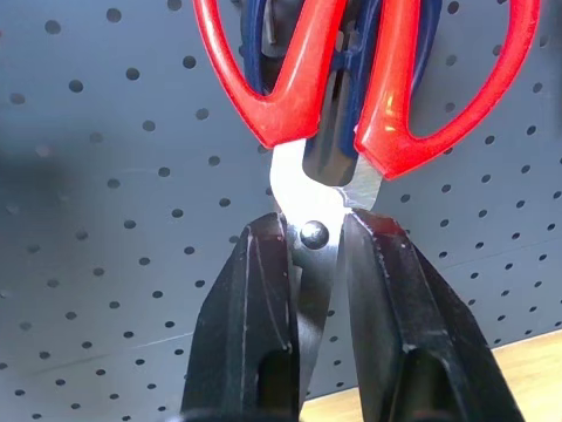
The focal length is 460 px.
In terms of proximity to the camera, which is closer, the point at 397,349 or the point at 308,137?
the point at 397,349

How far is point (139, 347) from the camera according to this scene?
29.0 cm

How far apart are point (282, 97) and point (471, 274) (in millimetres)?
255

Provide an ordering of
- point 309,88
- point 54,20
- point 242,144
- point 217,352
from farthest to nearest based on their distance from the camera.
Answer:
point 242,144, point 54,20, point 309,88, point 217,352

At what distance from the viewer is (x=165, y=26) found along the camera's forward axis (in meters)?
0.184

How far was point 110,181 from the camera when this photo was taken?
21.8 centimetres

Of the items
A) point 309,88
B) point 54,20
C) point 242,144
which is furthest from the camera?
point 242,144

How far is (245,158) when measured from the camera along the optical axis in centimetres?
22.3

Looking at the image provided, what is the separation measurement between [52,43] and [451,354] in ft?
0.610

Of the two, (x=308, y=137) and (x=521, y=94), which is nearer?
(x=308, y=137)

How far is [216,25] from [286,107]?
2.3 cm

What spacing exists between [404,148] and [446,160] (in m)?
0.164

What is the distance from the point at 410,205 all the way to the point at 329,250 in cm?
17.2

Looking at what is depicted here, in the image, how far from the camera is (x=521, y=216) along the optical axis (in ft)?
0.931

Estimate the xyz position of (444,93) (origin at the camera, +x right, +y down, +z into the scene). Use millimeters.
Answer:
(80, -58, 224)

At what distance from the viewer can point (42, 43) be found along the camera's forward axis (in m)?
0.181

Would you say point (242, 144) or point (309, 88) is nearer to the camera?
point (309, 88)

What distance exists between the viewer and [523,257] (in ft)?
1.003

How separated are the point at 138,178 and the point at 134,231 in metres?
0.032

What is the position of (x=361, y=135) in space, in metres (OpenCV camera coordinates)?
(0.017, -0.016, 0.096)

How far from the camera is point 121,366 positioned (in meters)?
0.297

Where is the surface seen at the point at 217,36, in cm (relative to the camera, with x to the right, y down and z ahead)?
(-1.3, -3.6, 9.4)

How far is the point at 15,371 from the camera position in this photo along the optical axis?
0.928 ft
